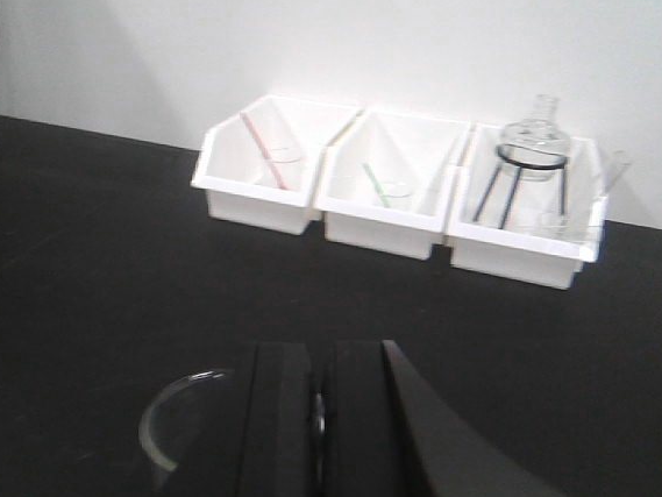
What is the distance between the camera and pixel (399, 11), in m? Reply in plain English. The camera sees pixel (399, 11) at a depth of 0.760 m.
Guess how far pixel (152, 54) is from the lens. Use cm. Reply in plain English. Pixel (152, 54) lies at roughly 89.8 cm from the camera.
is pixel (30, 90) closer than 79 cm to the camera No.
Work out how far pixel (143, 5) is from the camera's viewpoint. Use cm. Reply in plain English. In camera coordinates, pixel (143, 5) has a depth of 86.2 cm.
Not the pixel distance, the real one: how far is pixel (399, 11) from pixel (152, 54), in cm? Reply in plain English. Straight-line distance, pixel (399, 11) to pixel (152, 54): 39.8 cm.
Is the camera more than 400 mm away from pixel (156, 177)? Yes.
